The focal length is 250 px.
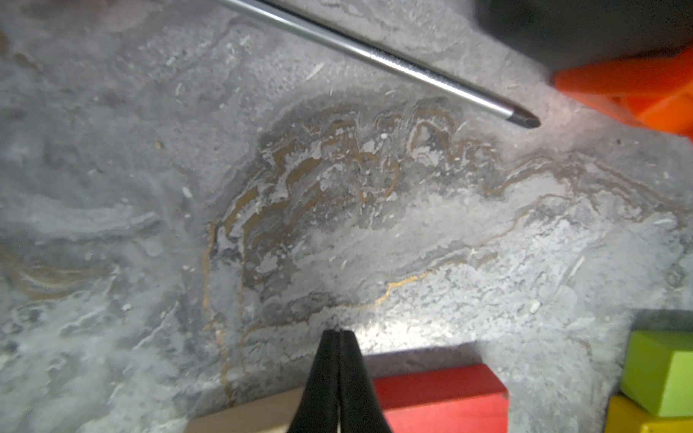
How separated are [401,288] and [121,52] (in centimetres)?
12.7

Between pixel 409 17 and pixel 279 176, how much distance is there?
0.237 ft

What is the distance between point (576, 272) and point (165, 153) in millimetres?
174

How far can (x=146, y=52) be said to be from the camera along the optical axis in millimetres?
80

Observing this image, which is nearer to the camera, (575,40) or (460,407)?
(575,40)

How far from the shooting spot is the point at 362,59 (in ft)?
0.292

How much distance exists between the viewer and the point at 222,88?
8.5 centimetres

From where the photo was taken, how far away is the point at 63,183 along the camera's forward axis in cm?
8.2

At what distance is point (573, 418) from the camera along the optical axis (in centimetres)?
13.0

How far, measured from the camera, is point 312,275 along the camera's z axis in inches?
3.94

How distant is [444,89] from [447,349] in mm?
100

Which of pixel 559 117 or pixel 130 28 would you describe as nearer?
pixel 130 28

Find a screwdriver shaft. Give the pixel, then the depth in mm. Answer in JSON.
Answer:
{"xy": [375, 57], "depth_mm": 88}

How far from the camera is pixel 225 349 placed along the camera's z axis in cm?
10.0

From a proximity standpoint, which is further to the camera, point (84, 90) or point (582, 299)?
point (582, 299)

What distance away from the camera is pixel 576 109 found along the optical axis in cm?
10.5

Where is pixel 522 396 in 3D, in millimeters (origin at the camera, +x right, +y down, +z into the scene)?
(81, 77, 124)

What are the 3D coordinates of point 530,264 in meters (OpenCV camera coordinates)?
(0.080, 0.019, 0.114)
